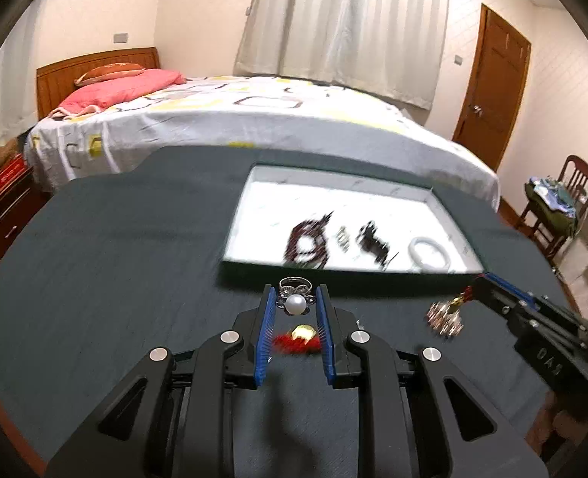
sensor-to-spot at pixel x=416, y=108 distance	1.619 m.
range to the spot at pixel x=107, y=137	0.532 m.
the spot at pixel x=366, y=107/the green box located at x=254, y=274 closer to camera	The green box located at x=254, y=274.
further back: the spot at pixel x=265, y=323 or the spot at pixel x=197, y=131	The spot at pixel x=197, y=131.
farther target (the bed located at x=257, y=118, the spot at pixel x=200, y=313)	The bed located at x=257, y=118.
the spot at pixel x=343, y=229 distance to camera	0.301 m.
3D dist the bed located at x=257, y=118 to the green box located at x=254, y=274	0.468 m.
